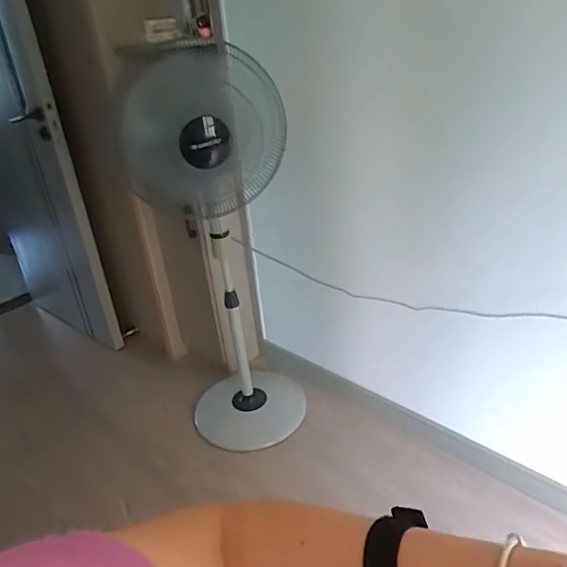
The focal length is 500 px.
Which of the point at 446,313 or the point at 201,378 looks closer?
the point at 446,313

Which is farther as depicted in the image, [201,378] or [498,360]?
[201,378]

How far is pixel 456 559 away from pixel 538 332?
50.33 inches

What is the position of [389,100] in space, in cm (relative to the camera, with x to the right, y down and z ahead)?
(22.1, -38.1, 105.3)

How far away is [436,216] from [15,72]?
1.746 meters

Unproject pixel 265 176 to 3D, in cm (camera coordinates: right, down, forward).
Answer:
(-4.6, -27.9, 131.5)

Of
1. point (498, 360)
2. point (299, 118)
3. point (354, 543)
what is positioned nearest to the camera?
point (354, 543)

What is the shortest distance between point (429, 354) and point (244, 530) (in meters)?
1.377

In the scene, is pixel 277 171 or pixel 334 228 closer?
pixel 277 171

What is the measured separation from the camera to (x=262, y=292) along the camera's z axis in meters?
1.682

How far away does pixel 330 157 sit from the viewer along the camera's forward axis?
123.3 cm

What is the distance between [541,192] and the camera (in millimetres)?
1250

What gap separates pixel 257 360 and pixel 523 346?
3.018ft

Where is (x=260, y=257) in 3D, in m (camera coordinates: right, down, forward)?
(-0.072, -0.079, 1.554)

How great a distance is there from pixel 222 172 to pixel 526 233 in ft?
2.700

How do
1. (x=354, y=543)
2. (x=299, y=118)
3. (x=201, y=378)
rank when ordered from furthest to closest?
1. (x=201, y=378)
2. (x=299, y=118)
3. (x=354, y=543)

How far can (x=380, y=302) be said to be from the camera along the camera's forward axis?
5.240 ft

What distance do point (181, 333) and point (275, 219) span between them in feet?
2.730

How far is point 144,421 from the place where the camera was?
2.060 m

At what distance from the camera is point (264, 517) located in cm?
34.8

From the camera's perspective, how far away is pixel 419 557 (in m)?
0.290

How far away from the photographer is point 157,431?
6.596 ft

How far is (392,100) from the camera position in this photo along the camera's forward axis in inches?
41.44
